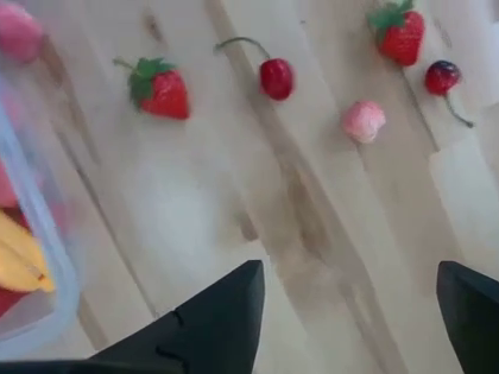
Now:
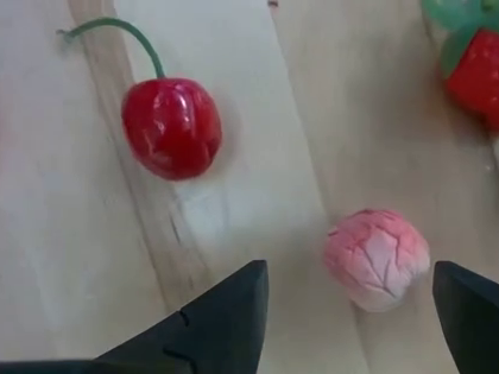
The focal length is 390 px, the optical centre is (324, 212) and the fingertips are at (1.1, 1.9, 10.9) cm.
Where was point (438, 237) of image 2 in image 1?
[387, 111]
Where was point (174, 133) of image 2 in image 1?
[279, 80]
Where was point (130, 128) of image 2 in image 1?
[262, 80]
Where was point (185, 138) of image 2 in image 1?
[283, 81]
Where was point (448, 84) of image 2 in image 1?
[381, 48]
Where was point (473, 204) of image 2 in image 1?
[398, 96]
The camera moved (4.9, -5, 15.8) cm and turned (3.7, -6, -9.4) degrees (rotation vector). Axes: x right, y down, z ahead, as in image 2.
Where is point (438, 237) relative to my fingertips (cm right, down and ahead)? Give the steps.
In image 1: (387, 111)
Lens distortion: small
With the camera's turn undone = (387, 111) rotated by (-3.7, 6, 9.4) degrees = (442, 150)
Parallax in y = 150 - 237 = -87 px
Pixels from centre = 150 - 212 = -62 px
Depth = (focal length * move down - pixels from centre * move ahead) / parallax = (390 * (-5) - (-62) * 15.8) / (-87) = (-1950 - (-979.6)) / (-87) = -970.4 / (-87) = 11.2 cm
Right of the camera = (x - centre x) * depth / focal length = (438 - 324) * 11.2 / 390 = 3.3 cm
Down from the camera = (y - centre y) * depth / focal length = (237 - 212) * 11.2 / 390 = 0.7 cm
From the fingertips = (right, down, depth) - fingertips = (3.3, 0.7, 11.2) - (1.1, 1.9, 10.9) = (2.2, -1.2, 0.3) cm
Between the fingers? maybe
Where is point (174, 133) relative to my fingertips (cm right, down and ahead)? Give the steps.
In image 1: (279, 80)
Lens distortion: small
With the camera's turn undone = (279, 80) rotated by (-3.7, 6, 9.4) degrees = (340, 106)
Parallax in x = 340 - 174 = 166 px
Pixels from centre = 340 - 324 = 16 px
Depth = (focal length * move right - pixels from centre * move ahead) / parallax = (390 * 4.9 - 16 * 15.8) / 166 = (1911 - 252.8) / 166 = 1658.2 / 166 = 10.0 cm
Right of the camera = (x - centre x) * depth / focal length = (174 - 324) * 10.0 / 390 = -3.8 cm
Down from the camera = (y - centre y) * depth / focal length = (133 - 212) * 10.0 / 390 = -2.0 cm
From the fingertips = (right, down, depth) - fingertips = (-3.8, -2.0, 10.0) - (1.1, 1.9, 10.9) = (-4.9, -3.9, -0.9) cm
Between the fingers? no
